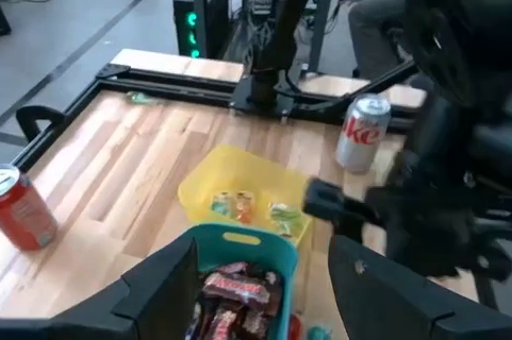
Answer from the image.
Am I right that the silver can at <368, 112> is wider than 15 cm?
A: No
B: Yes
A
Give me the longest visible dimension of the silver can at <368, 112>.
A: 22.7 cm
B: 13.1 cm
B
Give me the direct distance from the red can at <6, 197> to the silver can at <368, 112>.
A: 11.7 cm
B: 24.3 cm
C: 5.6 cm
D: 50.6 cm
D
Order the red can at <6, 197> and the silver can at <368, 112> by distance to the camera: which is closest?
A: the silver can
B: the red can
B
